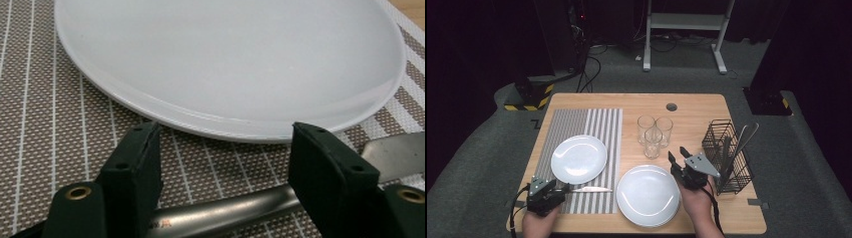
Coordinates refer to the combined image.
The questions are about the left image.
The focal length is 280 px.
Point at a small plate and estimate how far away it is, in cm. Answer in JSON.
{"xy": [228, 44], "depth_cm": 16.5}
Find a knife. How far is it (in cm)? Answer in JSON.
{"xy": [285, 196], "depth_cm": 10.9}
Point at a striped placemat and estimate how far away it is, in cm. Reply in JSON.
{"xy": [3, 102], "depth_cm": 13.0}
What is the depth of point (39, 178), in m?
0.111
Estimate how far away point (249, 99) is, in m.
0.140
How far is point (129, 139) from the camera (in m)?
0.082
